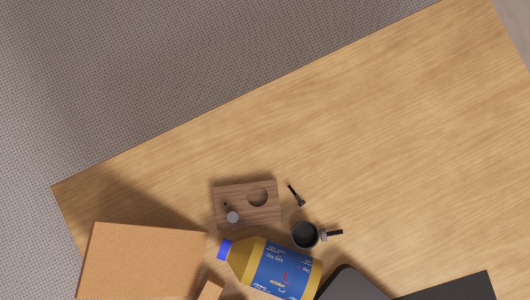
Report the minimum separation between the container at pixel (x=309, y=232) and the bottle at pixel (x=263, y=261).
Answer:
0.005 m.
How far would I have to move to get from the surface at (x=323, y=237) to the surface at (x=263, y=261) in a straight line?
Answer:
0.103 m.
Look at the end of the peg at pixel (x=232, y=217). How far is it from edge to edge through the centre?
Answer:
0.017 m.
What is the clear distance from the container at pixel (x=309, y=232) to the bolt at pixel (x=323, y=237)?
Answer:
0.005 m.
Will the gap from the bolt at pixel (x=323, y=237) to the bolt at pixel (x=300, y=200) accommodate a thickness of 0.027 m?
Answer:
Yes.
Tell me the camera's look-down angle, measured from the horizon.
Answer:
86°.
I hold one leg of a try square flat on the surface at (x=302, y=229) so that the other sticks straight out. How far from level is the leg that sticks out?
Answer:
90°.
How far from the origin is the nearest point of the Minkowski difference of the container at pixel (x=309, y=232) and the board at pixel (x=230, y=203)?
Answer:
0.017 m.
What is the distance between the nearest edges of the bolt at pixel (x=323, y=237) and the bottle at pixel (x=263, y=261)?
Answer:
0.027 m.
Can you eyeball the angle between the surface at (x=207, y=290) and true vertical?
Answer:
90°.
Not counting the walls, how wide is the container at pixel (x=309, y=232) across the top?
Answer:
0.036 m.
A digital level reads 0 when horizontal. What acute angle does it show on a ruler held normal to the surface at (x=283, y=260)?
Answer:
56°.
